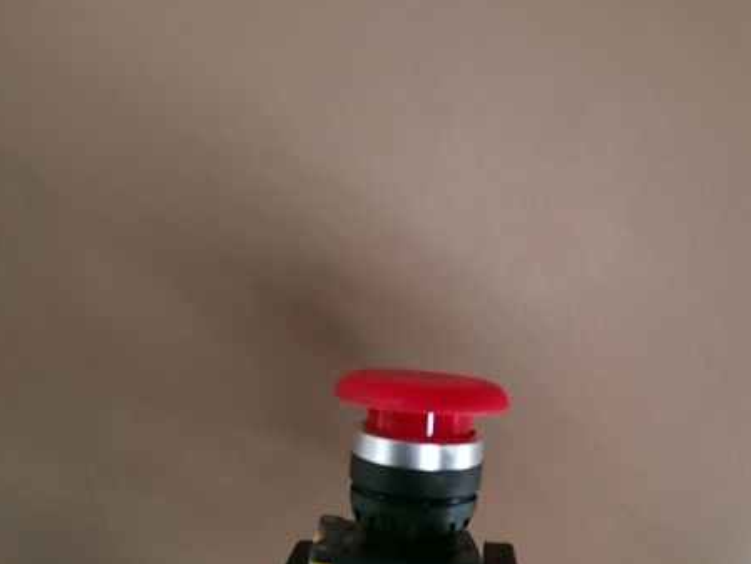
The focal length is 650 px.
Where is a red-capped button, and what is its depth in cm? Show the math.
Pixel: (415, 405)
Opposite edges: (344, 399), (499, 413)
Span in pixels = √((499 − 344)² + (413 − 399)²) = 156 px
Actual span ≈ 3.6 cm
Depth = focal length × actual span / span in pixels = 650 × 3.6 / 156 = 15.0 cm
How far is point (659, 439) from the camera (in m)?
0.333
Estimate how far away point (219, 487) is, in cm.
32.7
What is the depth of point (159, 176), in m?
0.297
